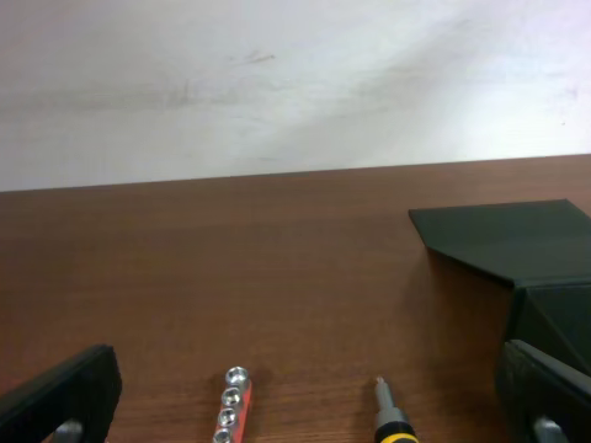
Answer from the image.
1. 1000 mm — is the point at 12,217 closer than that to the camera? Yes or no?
Yes.
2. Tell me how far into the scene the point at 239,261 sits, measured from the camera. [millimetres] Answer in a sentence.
The distance from the camera to the point at 239,261 is 432 mm.
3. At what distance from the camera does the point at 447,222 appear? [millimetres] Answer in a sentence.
Measured from the camera, the point at 447,222 is 470 mm away.
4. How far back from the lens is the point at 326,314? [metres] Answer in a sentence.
From where the picture was taken, the point at 326,314 is about 0.352 m away.
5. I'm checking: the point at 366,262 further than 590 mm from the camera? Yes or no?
No.
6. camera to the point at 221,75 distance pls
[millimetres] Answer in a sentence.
The point at 221,75 lies at roughly 562 mm from the camera.
